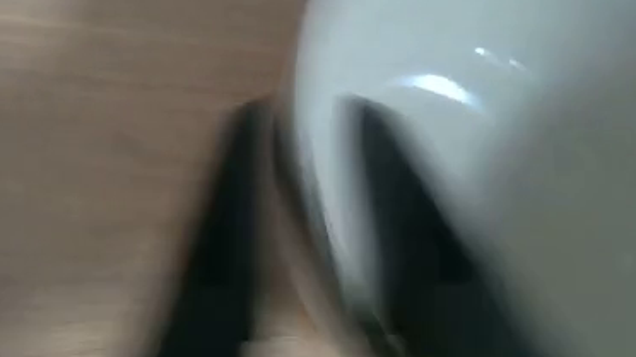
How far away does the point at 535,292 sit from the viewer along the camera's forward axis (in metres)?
0.166

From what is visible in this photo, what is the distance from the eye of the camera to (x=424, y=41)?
0.149 m

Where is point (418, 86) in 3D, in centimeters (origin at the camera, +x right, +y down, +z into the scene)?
(2.7, -2.6, 15.6)

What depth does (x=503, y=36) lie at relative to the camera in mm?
156

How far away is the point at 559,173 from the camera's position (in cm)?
17.1

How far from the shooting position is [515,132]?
17.0cm

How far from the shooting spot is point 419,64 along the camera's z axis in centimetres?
15.3

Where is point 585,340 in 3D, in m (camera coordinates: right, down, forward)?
(0.071, 0.043, 0.159)

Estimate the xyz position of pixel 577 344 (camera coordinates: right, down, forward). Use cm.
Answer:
(6.8, 4.4, 15.7)

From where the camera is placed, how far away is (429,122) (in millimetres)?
160

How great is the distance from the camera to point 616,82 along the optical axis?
16.1 cm

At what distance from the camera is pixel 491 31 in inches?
6.06

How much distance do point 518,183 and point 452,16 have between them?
0.182 feet
